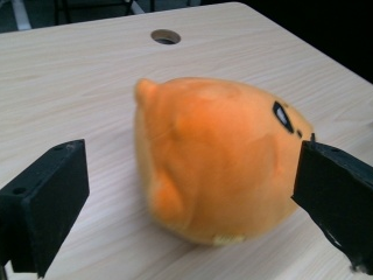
Along the camera's viewing axis, the plush toy seen at 215,158 is 146 millimeters out.
Between the spot at pixel 39,165 and the spot at pixel 14,109, the one closer to the camera is the spot at pixel 39,165.
Of the two, the spot at pixel 61,250 and the spot at pixel 297,74, the one nearest the camera is the spot at pixel 61,250.
The image puts the spot at pixel 190,192 at a depth of 146 millimeters.
The spot at pixel 315,115 is at a depth of 349 millimeters.
Relative to the camera, the spot at pixel 280,219 sits at a depth of 169 millimeters.
